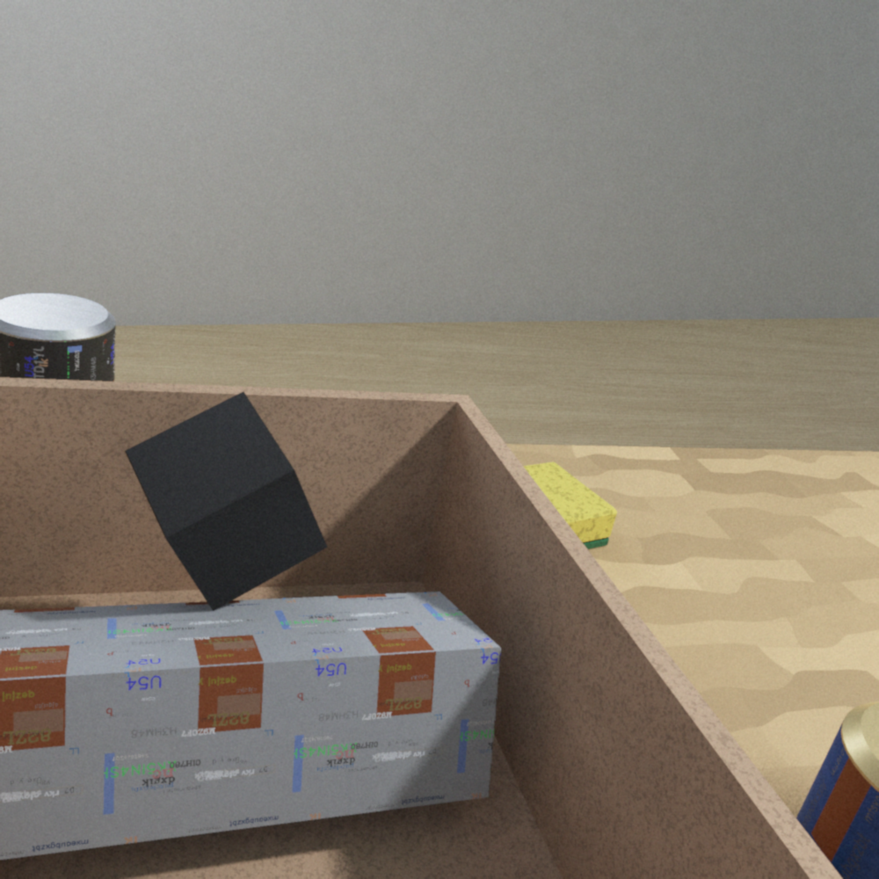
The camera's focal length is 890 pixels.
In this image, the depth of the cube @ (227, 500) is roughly 0.3 meters.
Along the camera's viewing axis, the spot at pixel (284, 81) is 2.5 meters out.
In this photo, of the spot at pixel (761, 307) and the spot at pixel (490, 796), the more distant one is the spot at pixel (761, 307).
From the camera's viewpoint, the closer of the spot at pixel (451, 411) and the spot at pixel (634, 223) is the spot at pixel (451, 411).
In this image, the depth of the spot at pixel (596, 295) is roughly 3.5 meters.
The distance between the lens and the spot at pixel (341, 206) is 2.8 meters.
